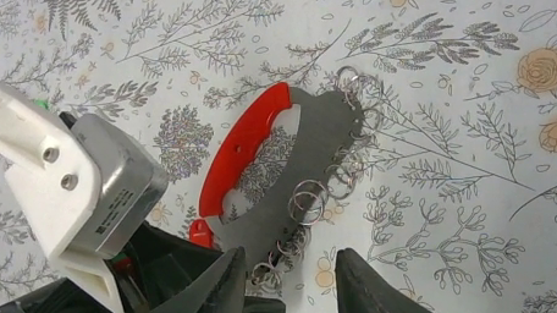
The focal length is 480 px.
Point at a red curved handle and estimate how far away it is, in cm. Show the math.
Position in the image: (249, 131)
Edges: (199, 214), (282, 83)
Apparent span = √((282 − 199)² + (214 − 83)²) = 155 px
Real span ≈ 11.7 cm
Depth = focal length × real span / apparent span = 480 × 11.7 / 155 = 36.2 cm
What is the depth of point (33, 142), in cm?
17.9
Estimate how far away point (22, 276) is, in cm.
46.0
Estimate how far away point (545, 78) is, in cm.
27.7
